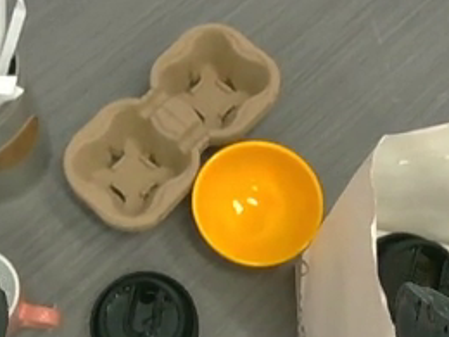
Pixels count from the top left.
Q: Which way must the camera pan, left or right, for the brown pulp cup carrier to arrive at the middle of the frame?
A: left
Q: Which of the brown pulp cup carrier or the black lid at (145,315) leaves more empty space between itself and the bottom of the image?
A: the brown pulp cup carrier
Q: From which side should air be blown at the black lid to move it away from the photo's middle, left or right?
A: right
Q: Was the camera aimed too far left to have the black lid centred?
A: no
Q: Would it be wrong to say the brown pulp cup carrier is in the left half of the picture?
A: no
